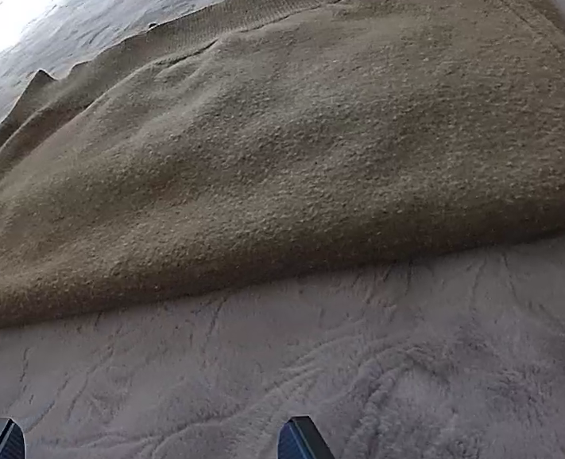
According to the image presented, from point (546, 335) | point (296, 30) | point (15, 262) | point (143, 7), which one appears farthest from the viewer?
point (143, 7)

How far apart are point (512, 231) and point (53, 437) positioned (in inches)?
6.86

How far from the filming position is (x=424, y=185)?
0.521ft

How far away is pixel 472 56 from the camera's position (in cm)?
19.5

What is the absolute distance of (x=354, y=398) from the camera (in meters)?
0.129

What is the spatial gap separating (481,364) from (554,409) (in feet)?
0.080

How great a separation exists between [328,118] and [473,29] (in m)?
0.092

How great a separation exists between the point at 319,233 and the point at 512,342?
7.0cm

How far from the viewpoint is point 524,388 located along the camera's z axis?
0.113 m

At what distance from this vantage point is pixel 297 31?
0.271 metres

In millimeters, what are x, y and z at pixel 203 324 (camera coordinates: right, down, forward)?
(-26, 32, 163)

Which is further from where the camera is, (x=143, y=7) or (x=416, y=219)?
(x=143, y=7)

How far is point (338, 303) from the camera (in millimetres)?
150

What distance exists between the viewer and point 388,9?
254 mm

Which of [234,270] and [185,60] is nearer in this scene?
[234,270]

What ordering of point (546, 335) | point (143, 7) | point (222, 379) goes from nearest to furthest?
point (546, 335) → point (222, 379) → point (143, 7)

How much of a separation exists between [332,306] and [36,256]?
0.151 meters

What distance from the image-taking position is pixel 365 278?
0.504 feet

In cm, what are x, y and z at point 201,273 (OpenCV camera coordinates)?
(-2.9, 1.5, 17.1)

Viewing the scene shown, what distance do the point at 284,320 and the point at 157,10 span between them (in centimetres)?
36.8

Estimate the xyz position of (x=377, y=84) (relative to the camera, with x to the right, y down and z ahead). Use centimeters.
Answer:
(4.3, -6.2, 20.5)

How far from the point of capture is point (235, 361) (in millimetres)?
150
